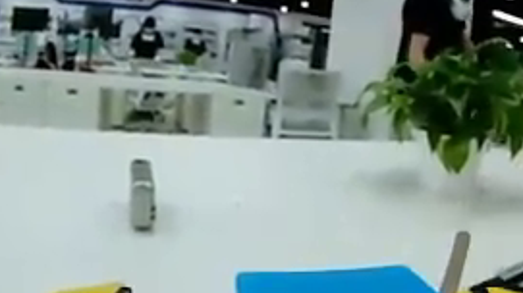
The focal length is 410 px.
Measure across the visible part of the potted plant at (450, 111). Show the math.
Real span: about 22.1 cm
Edges: (436, 59), (466, 167)
Apparent span = sqrt((466 - 436)^2 + (167 - 59)^2) = 112 px
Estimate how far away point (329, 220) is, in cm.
61.4
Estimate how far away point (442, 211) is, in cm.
69.5
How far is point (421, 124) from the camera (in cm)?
79.1
